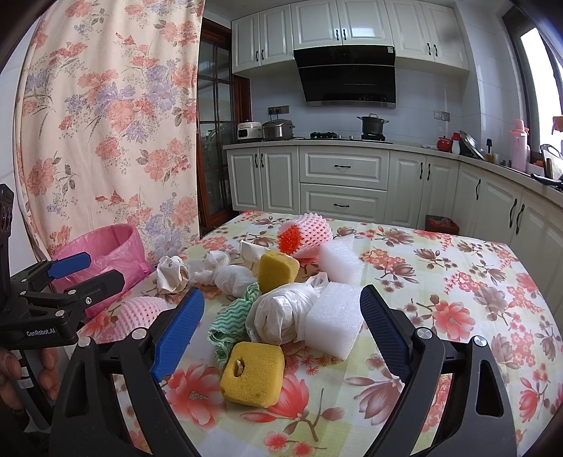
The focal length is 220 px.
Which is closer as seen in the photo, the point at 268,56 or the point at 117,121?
the point at 117,121

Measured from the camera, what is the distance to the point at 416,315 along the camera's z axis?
0.24 meters

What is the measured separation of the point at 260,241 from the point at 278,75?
2337 mm

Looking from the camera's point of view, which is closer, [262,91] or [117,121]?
[117,121]

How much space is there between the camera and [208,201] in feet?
7.25

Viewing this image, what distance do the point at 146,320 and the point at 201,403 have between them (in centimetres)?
10.5

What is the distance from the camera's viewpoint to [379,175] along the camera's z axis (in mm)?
1522

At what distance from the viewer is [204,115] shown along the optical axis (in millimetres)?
1890

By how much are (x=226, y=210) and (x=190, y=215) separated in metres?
1.58

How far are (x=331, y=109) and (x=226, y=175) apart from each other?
1.37 meters

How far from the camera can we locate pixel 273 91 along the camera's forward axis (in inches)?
82.58

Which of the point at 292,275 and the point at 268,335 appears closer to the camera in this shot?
the point at 268,335

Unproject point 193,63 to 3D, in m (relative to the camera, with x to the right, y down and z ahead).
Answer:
(-0.357, -0.673, 0.616)

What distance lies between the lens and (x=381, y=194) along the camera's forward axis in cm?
157.3

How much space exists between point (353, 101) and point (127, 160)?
198.4cm

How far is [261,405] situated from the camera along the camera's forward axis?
0.472ft

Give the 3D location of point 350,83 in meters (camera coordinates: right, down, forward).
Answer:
(0.622, -1.378, 1.588)

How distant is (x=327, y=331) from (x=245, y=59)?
2460mm

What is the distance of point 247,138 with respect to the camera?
2.05m

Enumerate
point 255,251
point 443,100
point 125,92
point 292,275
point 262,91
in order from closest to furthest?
point 292,275 → point 255,251 → point 125,92 → point 443,100 → point 262,91

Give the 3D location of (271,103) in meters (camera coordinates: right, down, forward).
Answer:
(-0.134, -1.470, 2.173)

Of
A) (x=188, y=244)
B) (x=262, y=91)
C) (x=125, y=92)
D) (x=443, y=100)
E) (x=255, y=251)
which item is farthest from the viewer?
(x=262, y=91)

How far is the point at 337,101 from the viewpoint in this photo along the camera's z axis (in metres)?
1.82
